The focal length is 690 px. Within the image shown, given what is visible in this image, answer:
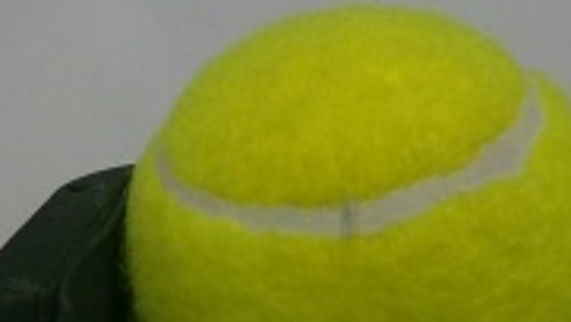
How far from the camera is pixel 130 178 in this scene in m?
0.095

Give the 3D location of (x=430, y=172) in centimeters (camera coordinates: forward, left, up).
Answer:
(6.8, -1.4, -0.1)

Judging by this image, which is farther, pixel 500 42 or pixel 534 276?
pixel 500 42

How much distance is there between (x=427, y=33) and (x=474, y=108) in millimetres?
12

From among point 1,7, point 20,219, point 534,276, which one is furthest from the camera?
point 1,7

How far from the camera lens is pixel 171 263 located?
7.4 cm

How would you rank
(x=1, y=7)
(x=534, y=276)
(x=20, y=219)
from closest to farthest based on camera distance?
1. (x=534, y=276)
2. (x=20, y=219)
3. (x=1, y=7)

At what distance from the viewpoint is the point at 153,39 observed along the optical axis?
0.216 m

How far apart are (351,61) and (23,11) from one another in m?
0.173

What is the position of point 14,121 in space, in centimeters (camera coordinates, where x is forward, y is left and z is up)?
(19.5, 7.6, 1.1)

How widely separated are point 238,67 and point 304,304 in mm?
28

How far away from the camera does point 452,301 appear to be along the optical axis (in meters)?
0.065

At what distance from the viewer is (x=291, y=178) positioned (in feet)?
0.227

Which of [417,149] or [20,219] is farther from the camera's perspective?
[20,219]

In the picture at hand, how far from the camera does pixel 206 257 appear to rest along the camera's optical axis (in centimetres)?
7.1

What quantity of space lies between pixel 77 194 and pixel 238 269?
30 mm

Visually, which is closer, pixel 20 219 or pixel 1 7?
pixel 20 219

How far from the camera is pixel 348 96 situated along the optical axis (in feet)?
0.235

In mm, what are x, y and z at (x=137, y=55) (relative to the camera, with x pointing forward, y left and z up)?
(212, 45, 32)

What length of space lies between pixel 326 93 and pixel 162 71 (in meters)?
0.145

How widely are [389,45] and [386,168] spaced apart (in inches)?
0.62

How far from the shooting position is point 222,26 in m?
0.221

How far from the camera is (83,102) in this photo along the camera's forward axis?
0.659 feet
